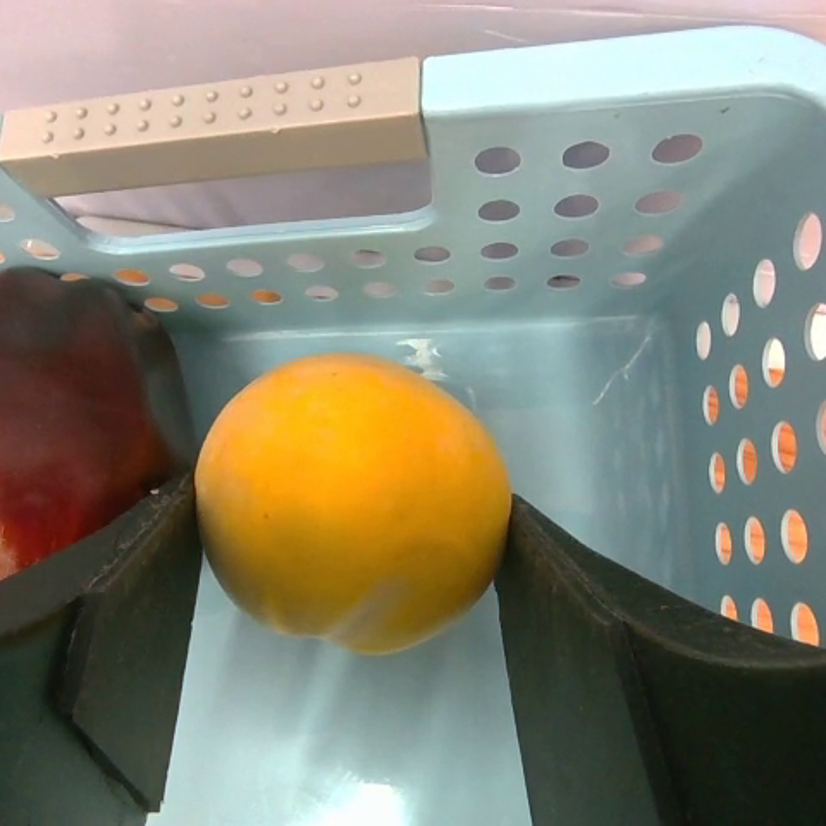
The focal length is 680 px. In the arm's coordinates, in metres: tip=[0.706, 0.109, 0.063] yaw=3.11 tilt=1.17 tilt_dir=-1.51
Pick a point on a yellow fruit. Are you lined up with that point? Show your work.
Yellow fruit: at (353, 491)
Where the gripper would land if it went straight down: (351, 502)
Error right in the picture ≈ 0.010 m
Error up in the picture ≈ -0.006 m
Picture right, in the arm's axes = (cos(yaw), sin(yaw)) = (cos(3.11), sin(3.11)) = (-1.000, 0.032)
Picture up, in the arm's axes = (-sin(yaw), cos(yaw)) = (-0.032, -1.000)
Move = error right * picture right + error up * picture up = 0.010 * (-1.000, 0.032) + (-0.006) * (-0.032, -1.000) = (-0.010, 0.006) m
New position = tip + move = (0.706, 0.109) + (-0.010, 0.006) = (0.696, 0.115) m
Distance to move = sqrt((-0.010)^2 + 0.006^2) = 0.012 m
Lined up (within 0.02 m)? 0.012 < 0.02, so yes
